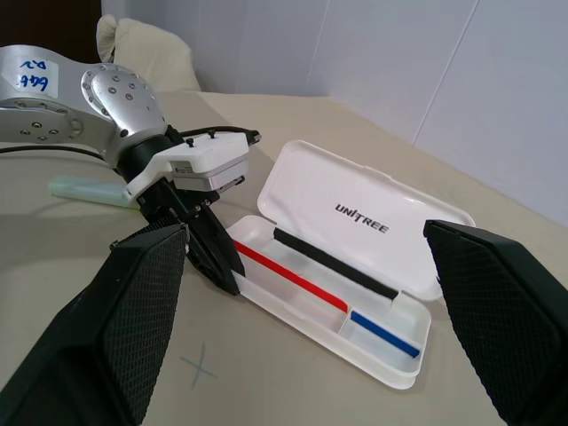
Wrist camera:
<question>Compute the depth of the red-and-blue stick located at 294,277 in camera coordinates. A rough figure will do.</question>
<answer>around 303 mm</answer>
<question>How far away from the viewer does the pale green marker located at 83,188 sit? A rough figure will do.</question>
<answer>around 339 mm</answer>
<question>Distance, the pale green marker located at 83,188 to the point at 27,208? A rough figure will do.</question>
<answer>around 49 mm</answer>
